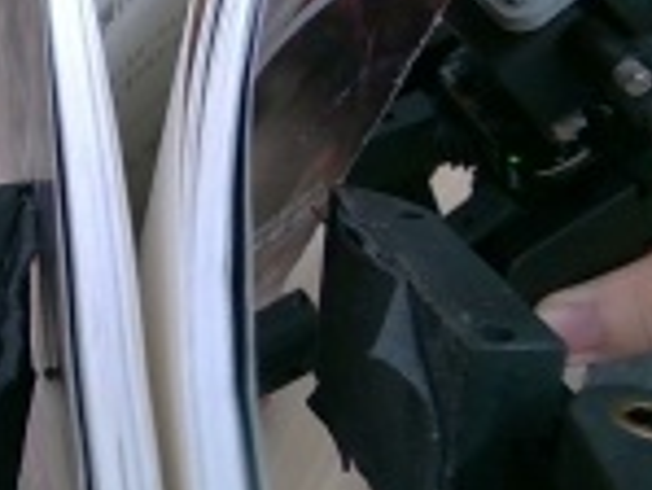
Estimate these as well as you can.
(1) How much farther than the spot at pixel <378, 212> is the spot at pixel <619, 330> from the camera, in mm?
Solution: 132 millimeters
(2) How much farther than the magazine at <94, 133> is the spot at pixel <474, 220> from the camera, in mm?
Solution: 158 millimeters
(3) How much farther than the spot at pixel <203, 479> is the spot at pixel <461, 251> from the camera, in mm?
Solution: 27 millimeters
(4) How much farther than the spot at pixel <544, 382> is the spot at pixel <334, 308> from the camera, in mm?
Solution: 24 millimeters
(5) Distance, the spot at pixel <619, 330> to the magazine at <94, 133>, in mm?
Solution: 182 millimeters
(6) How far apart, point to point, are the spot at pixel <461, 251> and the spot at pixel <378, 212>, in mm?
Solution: 12 millimeters
